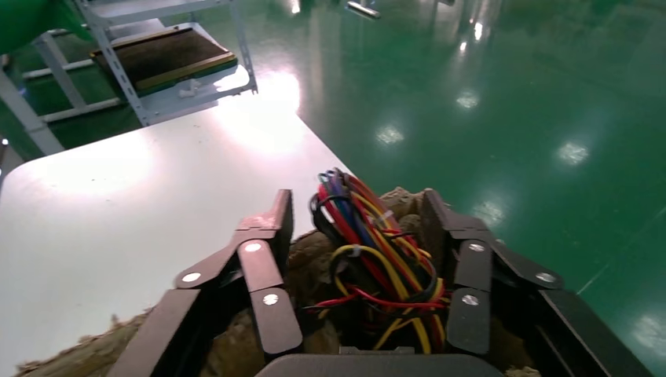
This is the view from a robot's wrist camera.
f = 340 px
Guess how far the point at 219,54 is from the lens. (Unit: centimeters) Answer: The point at 219,54 sits about 155.0 cm away.
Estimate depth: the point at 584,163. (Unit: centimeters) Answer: About 157.1 cm from the camera.
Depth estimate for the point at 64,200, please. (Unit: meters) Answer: 0.619 m, roughly.
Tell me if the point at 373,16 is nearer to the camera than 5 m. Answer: yes
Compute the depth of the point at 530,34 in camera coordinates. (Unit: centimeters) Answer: 263.8 cm from the camera.
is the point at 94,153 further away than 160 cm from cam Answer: no
